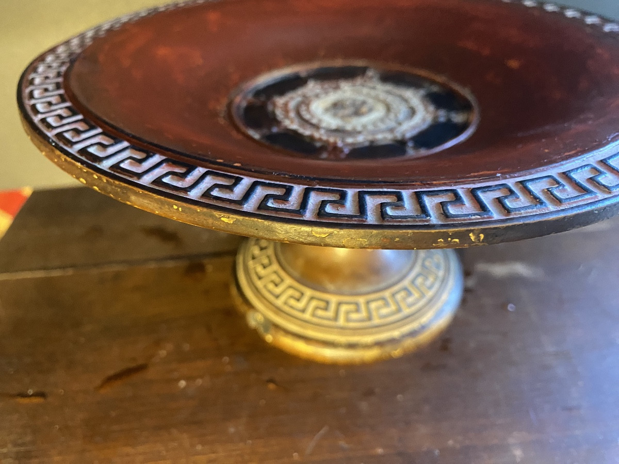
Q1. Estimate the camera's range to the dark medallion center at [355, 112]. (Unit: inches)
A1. Approx. 10.3 inches.

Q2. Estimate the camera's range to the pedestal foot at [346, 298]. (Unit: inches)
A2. Approx. 9.6 inches.

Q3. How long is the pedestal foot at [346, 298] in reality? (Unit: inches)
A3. Approx. 3.4 inches.

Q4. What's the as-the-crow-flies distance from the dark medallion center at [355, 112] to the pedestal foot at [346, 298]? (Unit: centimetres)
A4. Approx. 7.5 centimetres.

